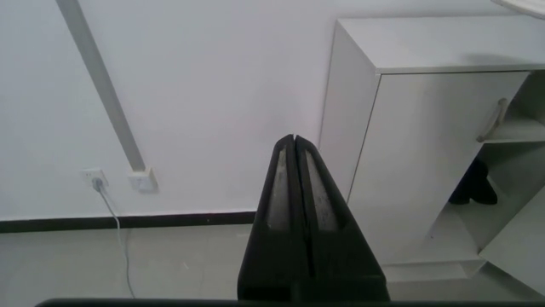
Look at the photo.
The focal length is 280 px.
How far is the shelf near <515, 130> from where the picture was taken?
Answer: It's about 597mm away.
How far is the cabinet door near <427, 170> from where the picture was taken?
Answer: It's about 540mm away.
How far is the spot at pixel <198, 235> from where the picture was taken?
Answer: It's about 1003mm away.
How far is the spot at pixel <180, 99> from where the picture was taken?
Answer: It's about 694mm away.
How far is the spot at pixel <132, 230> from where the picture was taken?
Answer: It's about 1017mm away.
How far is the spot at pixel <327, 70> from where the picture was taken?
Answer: It's about 666mm away.
